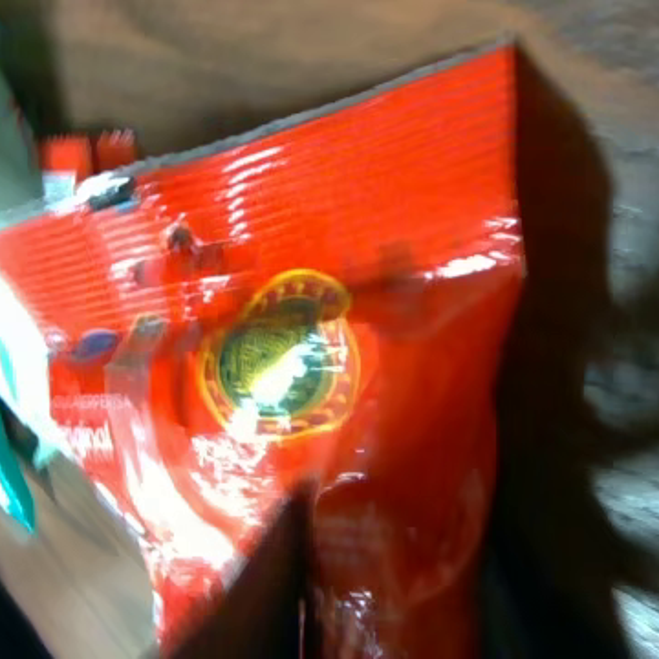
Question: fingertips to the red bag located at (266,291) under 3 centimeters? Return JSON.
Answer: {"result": false}

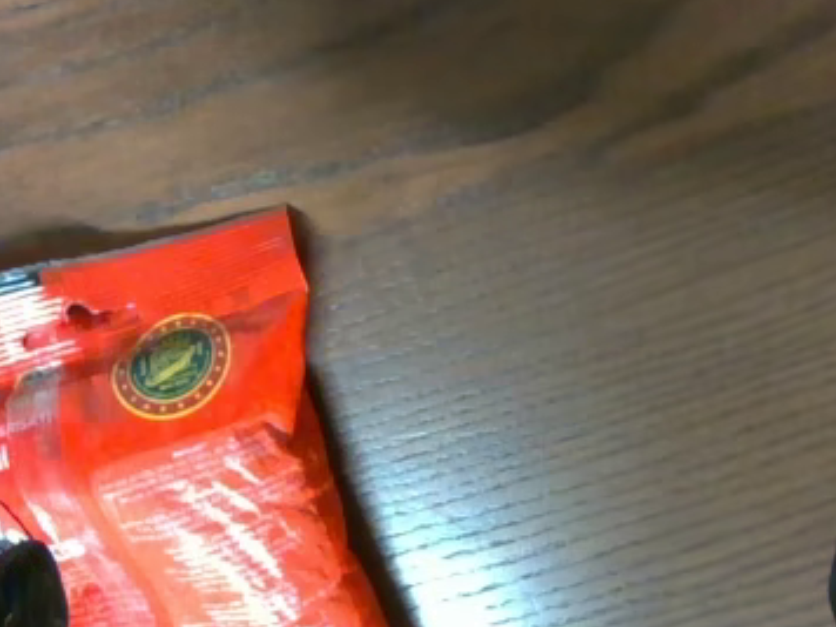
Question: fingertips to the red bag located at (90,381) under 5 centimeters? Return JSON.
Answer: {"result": false}

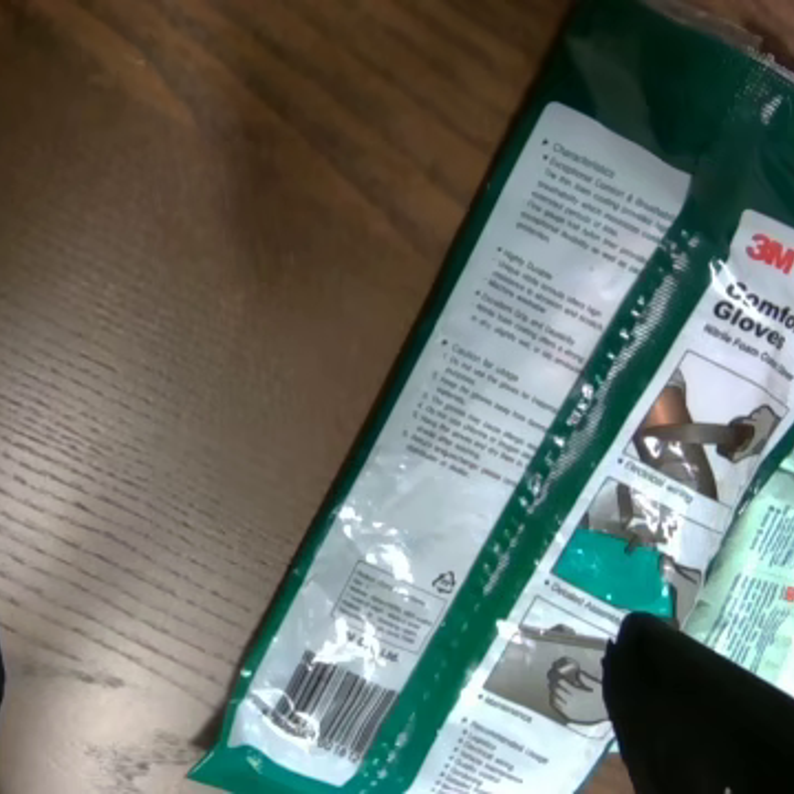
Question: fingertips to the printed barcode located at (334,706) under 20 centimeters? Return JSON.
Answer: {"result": true}

